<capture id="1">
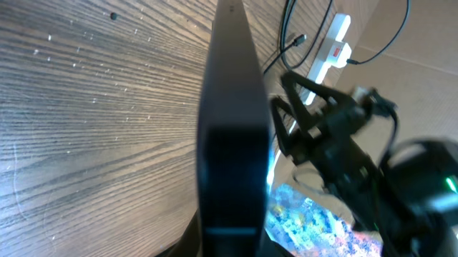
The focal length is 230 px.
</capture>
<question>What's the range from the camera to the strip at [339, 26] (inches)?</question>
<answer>19.3 in</answer>
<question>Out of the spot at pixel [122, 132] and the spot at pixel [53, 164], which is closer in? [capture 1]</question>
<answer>the spot at pixel [53, 164]</answer>
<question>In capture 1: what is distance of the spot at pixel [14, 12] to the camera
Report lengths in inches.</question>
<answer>4.5 in</answer>
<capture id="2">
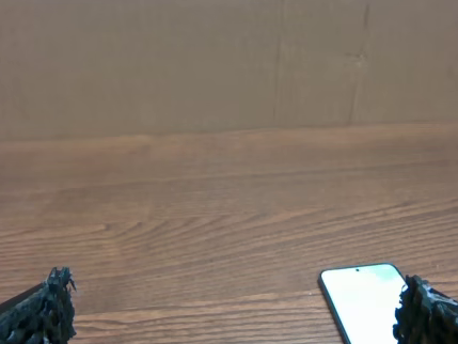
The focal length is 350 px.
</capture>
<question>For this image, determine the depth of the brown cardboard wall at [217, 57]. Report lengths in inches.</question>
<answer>22.5 in</answer>
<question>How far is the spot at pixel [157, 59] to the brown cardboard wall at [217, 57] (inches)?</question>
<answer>3.8 in</answer>
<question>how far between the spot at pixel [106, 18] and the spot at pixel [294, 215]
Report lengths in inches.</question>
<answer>15.9 in</answer>
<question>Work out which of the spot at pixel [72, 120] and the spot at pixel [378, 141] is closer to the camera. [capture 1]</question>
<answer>the spot at pixel [72, 120]</answer>
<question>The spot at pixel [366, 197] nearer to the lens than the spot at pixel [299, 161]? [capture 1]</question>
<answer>yep</answer>
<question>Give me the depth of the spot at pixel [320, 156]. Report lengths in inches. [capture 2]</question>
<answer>21.2 in</answer>
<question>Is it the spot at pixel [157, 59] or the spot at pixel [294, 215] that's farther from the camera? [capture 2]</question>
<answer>the spot at pixel [157, 59]</answer>
